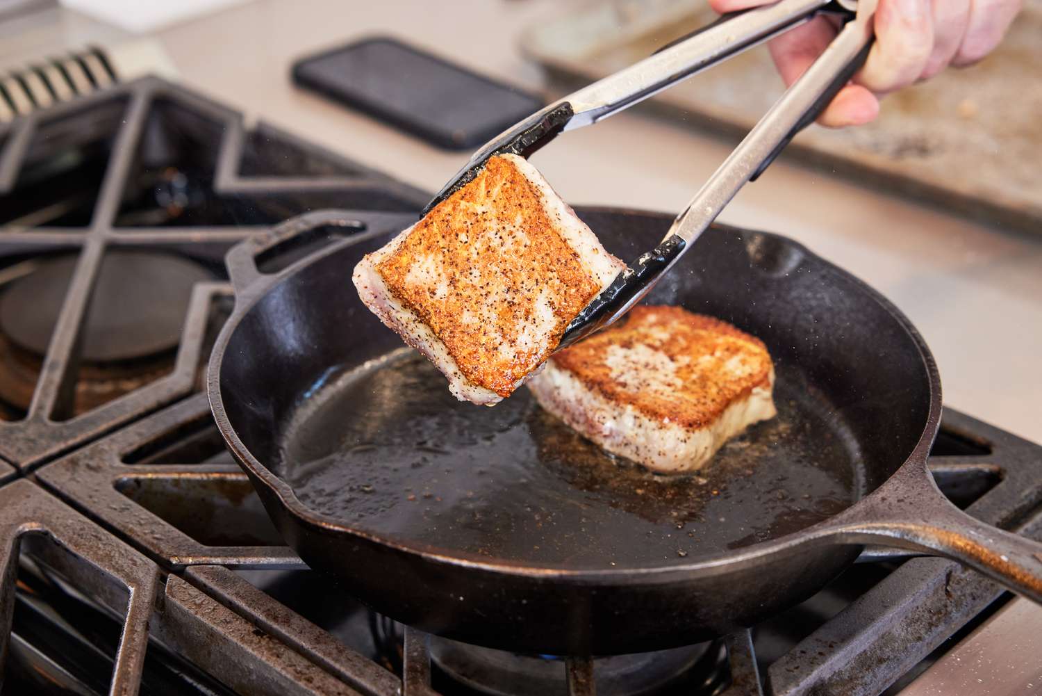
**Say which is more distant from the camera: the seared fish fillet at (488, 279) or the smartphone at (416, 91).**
The smartphone

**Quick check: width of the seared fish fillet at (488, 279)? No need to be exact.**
0.08 m

